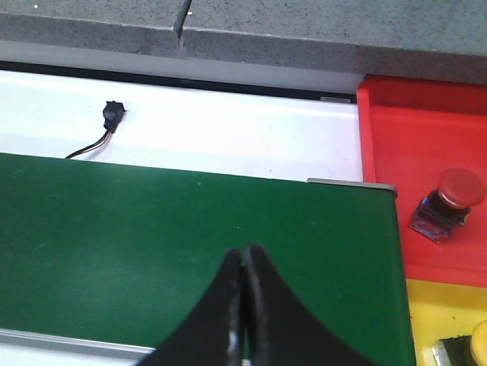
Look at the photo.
Operator: Is the yellow cap at [479, 335] neither left of the centre nor in the exact middle of the photo?
Robot: Yes
Operator: Which image half, left or right, should the arm drop a lid in so it shares a side with the part of the red tray at [423, 129]?
Robot: Right
Operator: If this photo were rotated 180 degrees, which would then sit nearer the bottom edge, the red button at [460, 188] or the yellow cap at [479, 335]?
Robot: The red button
